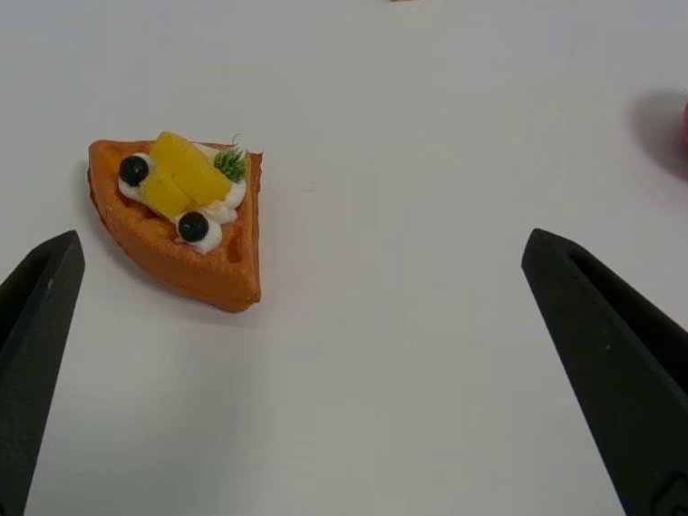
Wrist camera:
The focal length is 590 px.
1. I need to know if the triangle bread is closer than 100 millimetres to the camera. Write "None" for anything that's not in the picture.
No.
